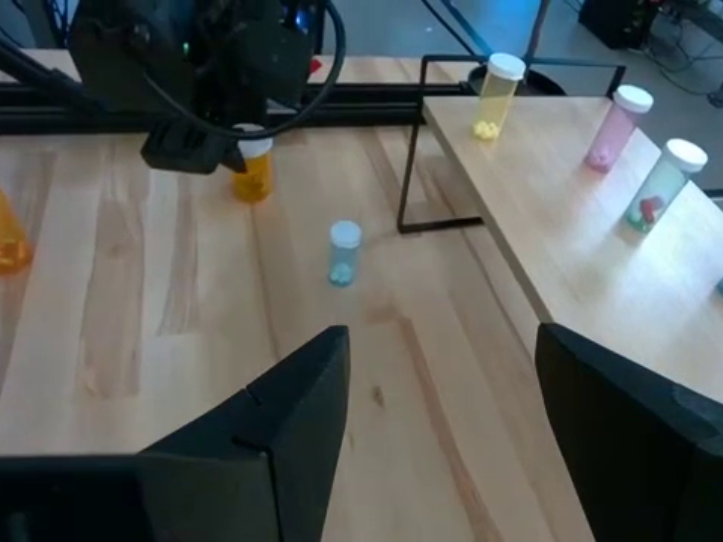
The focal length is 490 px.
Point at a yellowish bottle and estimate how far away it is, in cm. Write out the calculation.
Pixel: (506, 66)
Edges: (482, 138), (510, 55)
Span in the image = √((510 - 482)² + (138 - 55)²) = 88 px
True span ≈ 6.3 cm
Distance from the camera = focal length · true span / span in the image = 490 · 6.3 / 88 = 35.1 cm
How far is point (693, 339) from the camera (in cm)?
28.4
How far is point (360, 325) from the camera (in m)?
0.427
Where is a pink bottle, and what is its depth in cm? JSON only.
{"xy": [630, 100], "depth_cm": 34.4}
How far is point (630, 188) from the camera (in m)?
0.379
